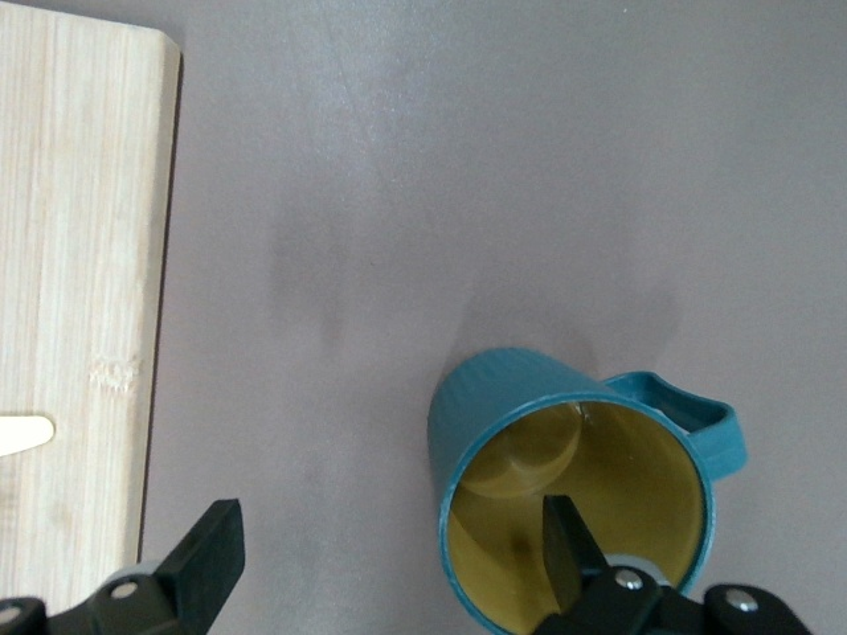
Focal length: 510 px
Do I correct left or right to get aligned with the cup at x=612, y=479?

Right.

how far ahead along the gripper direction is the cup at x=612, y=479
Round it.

Approximately 5 cm.

